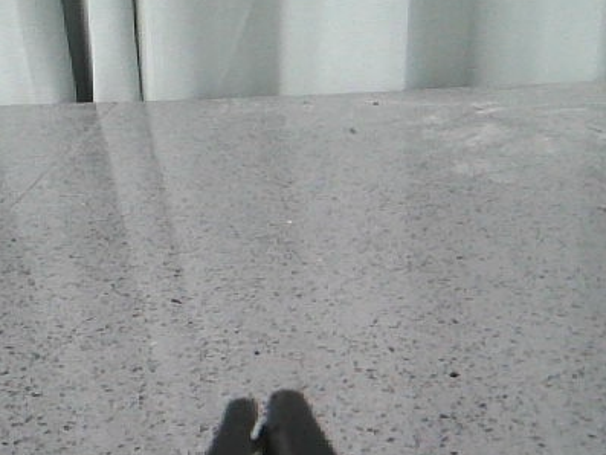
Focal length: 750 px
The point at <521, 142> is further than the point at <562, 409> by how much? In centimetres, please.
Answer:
26.0 cm farther.
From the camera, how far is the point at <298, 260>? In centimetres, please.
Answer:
36.8 cm.
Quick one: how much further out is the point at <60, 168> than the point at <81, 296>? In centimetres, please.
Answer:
16.7 cm.
